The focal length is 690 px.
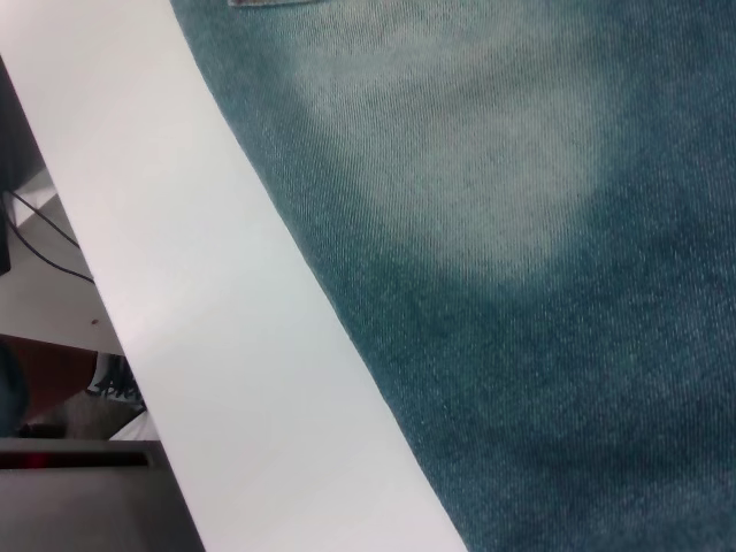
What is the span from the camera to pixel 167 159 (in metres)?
0.295

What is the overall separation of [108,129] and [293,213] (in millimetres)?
111

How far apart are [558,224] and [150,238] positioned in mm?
167

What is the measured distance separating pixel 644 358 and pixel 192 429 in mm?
161

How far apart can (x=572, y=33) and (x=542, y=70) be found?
1.5 cm

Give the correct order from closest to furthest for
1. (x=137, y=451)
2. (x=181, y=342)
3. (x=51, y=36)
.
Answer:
(x=181, y=342) < (x=51, y=36) < (x=137, y=451)

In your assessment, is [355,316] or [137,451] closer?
[355,316]

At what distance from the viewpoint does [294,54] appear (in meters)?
0.275

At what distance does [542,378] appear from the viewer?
0.691 feet

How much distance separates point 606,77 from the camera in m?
0.224

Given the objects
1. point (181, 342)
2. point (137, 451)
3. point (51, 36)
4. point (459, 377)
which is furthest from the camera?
point (137, 451)

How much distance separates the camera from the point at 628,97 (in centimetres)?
22.0

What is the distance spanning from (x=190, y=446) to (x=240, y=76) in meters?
0.147

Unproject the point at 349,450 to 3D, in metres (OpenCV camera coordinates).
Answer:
(-0.009, 0.058, 0.235)

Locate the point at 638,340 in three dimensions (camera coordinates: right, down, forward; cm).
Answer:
(7.6, 1.8, 20.3)

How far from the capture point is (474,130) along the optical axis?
23.7cm

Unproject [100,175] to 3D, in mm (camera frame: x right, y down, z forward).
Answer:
(-121, -45, 309)

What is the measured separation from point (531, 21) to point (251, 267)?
13.4 cm

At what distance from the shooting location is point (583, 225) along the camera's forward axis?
0.216m

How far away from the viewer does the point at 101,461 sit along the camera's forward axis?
756 mm

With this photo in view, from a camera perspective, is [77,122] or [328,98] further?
[77,122]

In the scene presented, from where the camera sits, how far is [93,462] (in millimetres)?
748
